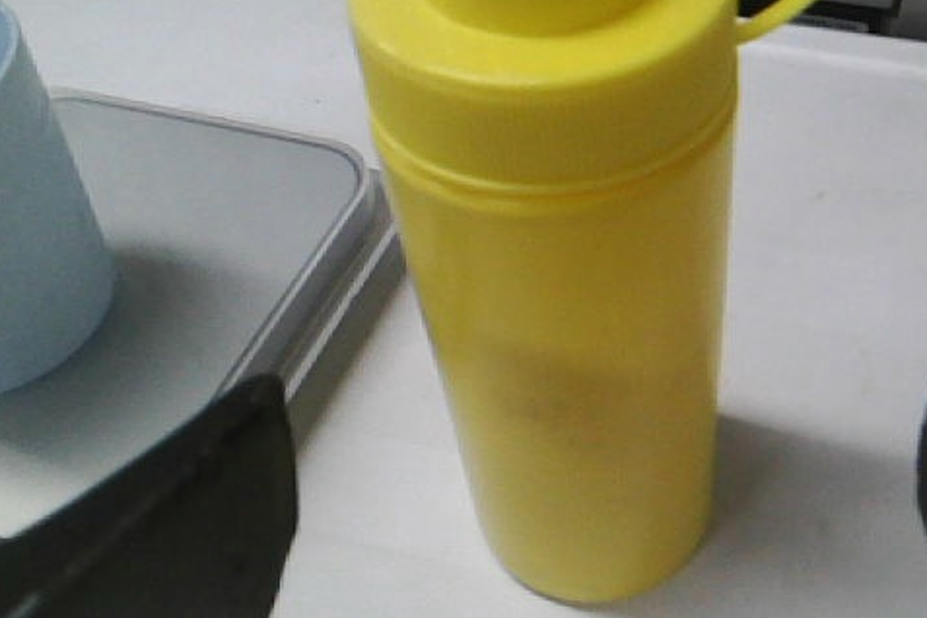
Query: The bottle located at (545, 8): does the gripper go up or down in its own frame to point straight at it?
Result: Up
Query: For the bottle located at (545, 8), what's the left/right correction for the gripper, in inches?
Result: Left by 0.5 inches
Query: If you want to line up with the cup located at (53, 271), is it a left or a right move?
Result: Left
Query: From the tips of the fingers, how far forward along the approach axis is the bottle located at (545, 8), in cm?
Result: 3.2 centimetres
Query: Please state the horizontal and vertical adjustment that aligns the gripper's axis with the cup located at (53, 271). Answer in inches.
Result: Left by 5.4 inches, down by 1.2 inches
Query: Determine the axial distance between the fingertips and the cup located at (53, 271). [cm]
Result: 11.3 centimetres
